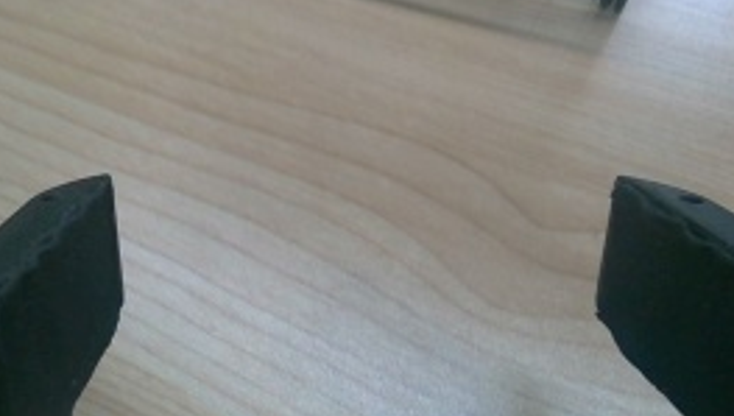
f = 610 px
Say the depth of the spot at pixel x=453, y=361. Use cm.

13.5

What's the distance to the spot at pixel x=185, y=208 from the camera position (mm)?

157

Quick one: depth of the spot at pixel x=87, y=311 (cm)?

8.1

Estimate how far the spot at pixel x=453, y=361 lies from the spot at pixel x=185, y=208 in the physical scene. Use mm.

77

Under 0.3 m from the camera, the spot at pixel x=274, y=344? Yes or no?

yes

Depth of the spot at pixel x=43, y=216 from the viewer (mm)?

77

